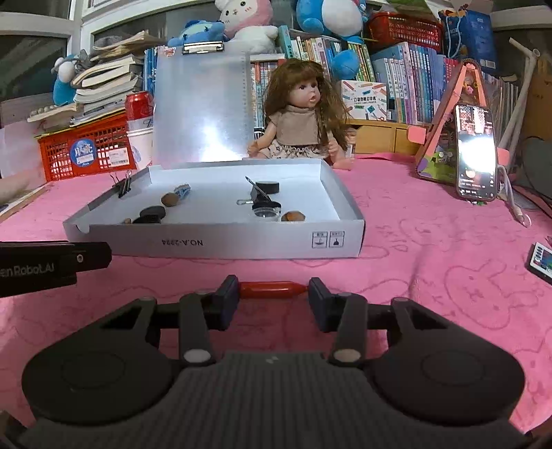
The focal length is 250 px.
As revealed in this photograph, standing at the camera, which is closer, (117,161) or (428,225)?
(428,225)

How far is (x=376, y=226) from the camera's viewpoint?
0.27 meters

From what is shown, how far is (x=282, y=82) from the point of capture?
0.45 meters

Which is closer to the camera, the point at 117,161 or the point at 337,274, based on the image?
the point at 337,274

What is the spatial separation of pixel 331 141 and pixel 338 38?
33.4cm

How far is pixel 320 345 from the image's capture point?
138 millimetres

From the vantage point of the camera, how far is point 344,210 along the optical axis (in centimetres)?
26.3

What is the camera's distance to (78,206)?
0.35 m

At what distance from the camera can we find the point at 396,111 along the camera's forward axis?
0.56 m

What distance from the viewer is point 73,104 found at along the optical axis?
1.488 feet

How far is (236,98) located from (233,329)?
51.0 cm

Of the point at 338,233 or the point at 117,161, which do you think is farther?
the point at 117,161

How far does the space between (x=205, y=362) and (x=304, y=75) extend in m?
0.50

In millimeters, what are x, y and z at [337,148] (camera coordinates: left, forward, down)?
(-123, 463, -135)

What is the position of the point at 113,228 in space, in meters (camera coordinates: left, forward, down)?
(0.148, 0.206, 0.008)

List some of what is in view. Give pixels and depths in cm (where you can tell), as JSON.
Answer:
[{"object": "shallow white box", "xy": [214, 242], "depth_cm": 20.9}, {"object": "lit phone", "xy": [475, 151], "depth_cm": 32.2}, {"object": "remote", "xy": [542, 260]}]

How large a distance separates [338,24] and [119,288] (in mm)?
719

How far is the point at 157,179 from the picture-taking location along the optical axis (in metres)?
0.42
